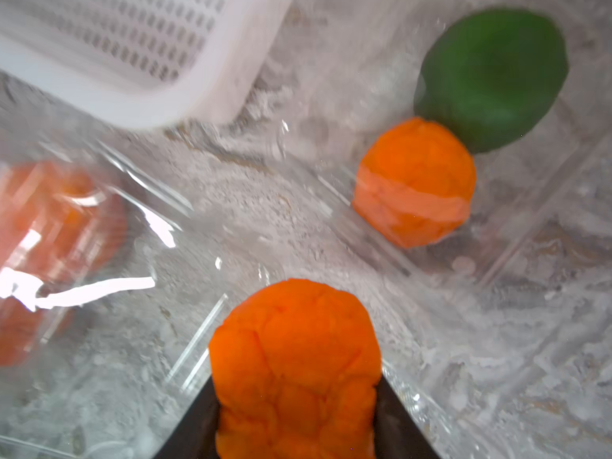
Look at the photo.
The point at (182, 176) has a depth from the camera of 20.4 cm.
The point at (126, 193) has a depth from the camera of 20.6 cm.
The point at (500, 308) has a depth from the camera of 18.9 cm.
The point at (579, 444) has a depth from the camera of 18.3 cm.
